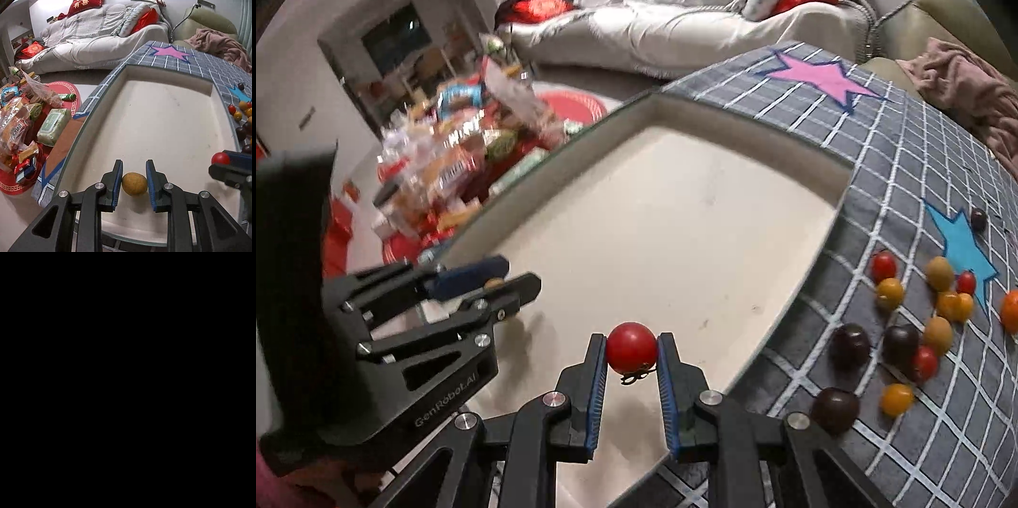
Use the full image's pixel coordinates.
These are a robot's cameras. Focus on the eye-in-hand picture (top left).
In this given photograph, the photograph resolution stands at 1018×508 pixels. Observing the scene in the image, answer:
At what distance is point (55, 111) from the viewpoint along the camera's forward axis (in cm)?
42.4

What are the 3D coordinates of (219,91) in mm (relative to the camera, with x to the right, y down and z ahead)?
(188, -74, 182)

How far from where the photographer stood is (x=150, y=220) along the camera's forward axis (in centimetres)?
9.8

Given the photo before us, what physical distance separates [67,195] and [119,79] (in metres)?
0.212

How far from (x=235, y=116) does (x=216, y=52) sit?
35.89 inches

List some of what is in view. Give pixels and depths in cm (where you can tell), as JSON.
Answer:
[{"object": "pink blanket", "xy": [222, 44]}, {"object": "sofa", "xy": [98, 44], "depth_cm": 94.6}, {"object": "yellow-brown oval fruit", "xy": [134, 184], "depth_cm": 9.6}, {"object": "table", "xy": [201, 64], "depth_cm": 33.8}]

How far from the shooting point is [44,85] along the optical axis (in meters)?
0.463

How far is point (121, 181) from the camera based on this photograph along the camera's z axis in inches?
4.01

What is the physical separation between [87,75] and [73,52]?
0.369 meters

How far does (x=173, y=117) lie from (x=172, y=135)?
0.036 metres

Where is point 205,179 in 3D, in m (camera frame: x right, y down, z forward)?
(0.102, 0.068, 0.118)

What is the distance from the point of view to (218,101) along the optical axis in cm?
18.4

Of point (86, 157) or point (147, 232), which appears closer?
point (147, 232)

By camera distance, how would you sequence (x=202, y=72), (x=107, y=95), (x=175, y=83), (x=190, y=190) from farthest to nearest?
(x=202, y=72), (x=175, y=83), (x=107, y=95), (x=190, y=190)

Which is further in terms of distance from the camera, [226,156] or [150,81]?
[150,81]

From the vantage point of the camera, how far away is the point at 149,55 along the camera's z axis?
364mm

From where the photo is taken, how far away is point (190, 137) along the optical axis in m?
0.159

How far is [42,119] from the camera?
0.415 metres
